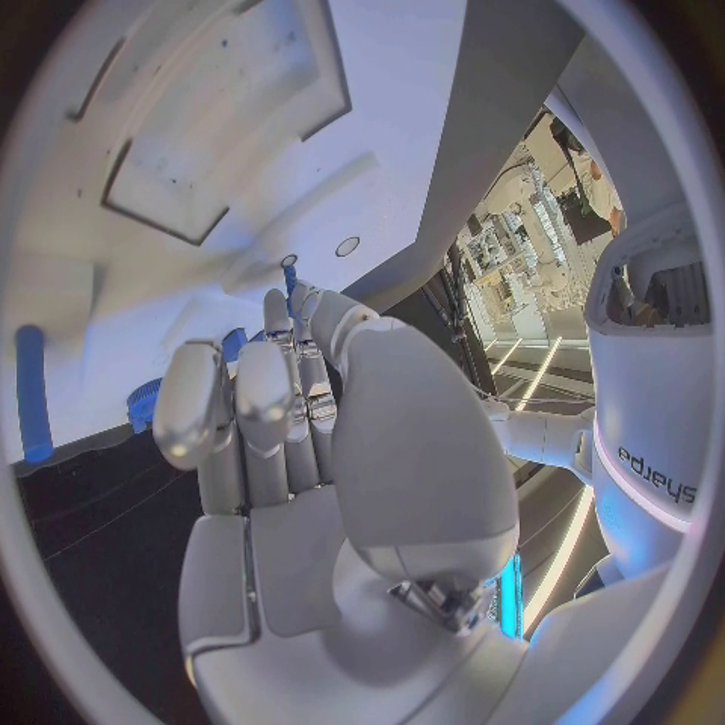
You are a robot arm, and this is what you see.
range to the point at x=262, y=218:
3 in
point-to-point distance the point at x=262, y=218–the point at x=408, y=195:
5 in
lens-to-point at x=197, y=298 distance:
4 in
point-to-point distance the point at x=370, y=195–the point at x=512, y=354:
192 in
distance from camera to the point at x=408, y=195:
6 in
